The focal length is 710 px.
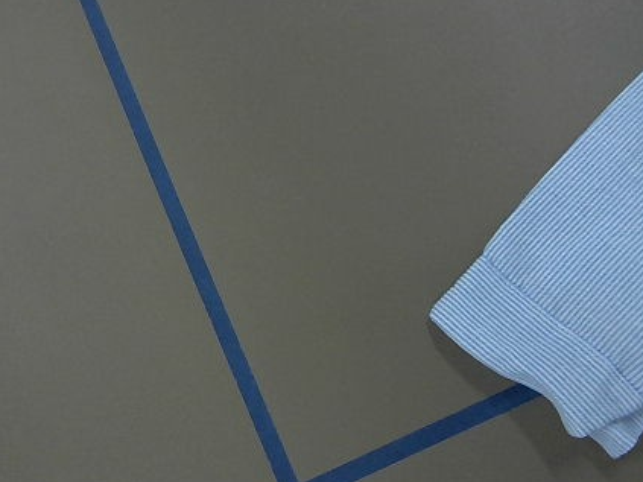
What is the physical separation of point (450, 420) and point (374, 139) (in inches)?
6.26

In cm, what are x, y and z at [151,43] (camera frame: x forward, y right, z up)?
(42.8, -10.5, 12.2)

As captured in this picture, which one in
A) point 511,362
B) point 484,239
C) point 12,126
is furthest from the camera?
point 12,126

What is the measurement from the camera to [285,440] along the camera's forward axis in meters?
0.379

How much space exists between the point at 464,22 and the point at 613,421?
23.2 cm

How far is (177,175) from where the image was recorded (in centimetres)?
41.1

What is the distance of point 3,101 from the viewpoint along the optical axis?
43.0 cm

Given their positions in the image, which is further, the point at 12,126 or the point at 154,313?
the point at 12,126

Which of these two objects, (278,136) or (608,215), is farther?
(278,136)

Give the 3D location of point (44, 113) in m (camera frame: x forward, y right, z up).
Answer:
(0.426, -0.169, 0.078)

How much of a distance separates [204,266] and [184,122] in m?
0.088

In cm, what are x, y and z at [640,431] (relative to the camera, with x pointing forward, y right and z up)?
(35.2, 15.5, -9.2)

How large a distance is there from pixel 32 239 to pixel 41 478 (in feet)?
0.440

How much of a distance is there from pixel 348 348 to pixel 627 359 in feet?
0.458

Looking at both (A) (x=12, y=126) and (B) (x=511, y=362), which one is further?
(A) (x=12, y=126)

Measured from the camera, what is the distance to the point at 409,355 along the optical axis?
38.1 centimetres

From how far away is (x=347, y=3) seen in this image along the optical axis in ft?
1.382

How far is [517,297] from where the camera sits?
373 millimetres

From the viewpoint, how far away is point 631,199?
38.0 cm

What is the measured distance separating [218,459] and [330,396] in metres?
0.069

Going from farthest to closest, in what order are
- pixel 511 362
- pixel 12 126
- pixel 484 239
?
1. pixel 12 126
2. pixel 484 239
3. pixel 511 362

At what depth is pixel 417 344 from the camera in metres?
0.382

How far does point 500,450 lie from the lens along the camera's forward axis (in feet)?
1.209
